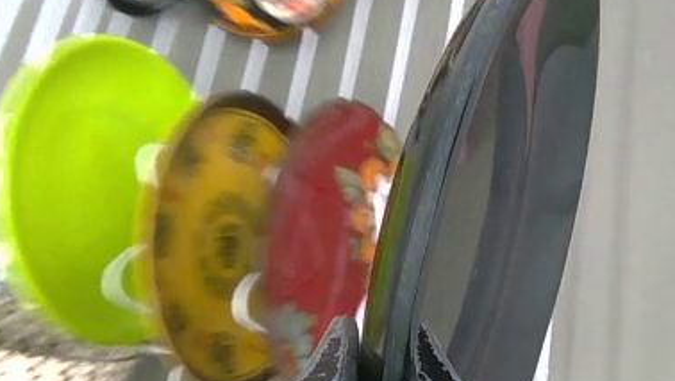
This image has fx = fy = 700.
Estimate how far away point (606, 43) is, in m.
0.495
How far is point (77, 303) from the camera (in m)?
0.315
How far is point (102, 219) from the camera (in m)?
0.335
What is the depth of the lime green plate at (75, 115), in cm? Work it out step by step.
Actual span ≈ 13.4 cm
Edges: (51, 317), (106, 36)
Apparent span = √((106 − 51)² + (317 − 36)²) = 286 px
Distance from the camera = focal length × actual span / apparent span = 700 × 13.4 / 286 = 32.8 cm
